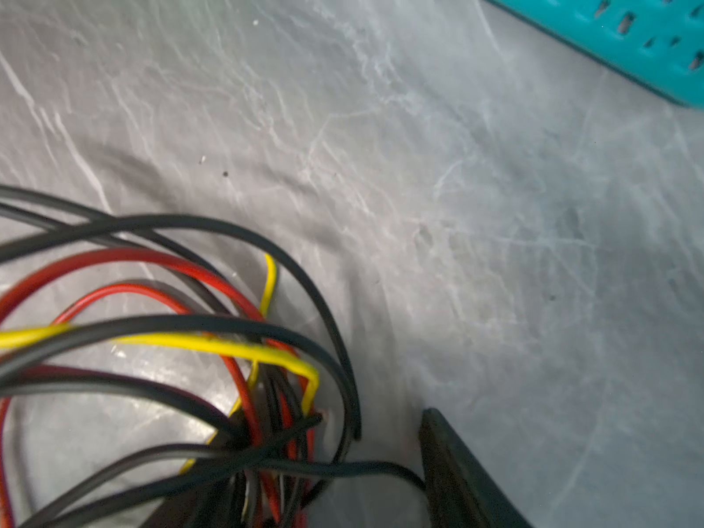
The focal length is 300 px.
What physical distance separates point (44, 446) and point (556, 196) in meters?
0.20

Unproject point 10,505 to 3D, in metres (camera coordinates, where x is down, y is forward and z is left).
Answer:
(0.076, 0.097, 0.116)

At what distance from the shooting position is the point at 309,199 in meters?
0.10

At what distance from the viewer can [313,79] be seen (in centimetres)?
10.8

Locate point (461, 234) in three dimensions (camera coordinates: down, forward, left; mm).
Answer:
(-10, 105, -38)

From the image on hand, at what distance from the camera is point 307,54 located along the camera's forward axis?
0.11m

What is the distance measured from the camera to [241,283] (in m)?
0.10

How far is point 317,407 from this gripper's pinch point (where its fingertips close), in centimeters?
1.1

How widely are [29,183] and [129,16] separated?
0.07 m

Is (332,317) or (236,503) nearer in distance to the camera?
(236,503)

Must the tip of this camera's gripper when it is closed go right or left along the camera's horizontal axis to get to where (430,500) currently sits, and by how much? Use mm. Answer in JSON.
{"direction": "right", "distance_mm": 26}

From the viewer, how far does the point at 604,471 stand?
0.10 m

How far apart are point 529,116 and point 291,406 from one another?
124mm

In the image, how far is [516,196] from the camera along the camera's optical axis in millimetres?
106

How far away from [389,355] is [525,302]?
0.162ft

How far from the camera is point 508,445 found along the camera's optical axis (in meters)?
0.10

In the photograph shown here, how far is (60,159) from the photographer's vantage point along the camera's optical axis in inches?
4.16

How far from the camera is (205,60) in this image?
108 mm

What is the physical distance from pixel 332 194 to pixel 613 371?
4.31 inches

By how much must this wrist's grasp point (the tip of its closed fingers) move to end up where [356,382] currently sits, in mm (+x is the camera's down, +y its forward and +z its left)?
(-11, 5, -4)

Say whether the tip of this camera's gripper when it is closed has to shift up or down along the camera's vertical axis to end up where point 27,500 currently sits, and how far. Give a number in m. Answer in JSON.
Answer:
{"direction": "down", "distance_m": 0.027}

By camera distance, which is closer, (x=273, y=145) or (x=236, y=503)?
(x=236, y=503)

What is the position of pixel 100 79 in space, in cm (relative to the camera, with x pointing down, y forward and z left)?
(-6.6, 10.8, 9.6)

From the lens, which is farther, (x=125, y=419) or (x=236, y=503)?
(x=125, y=419)

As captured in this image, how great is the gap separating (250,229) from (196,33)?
0.07 meters
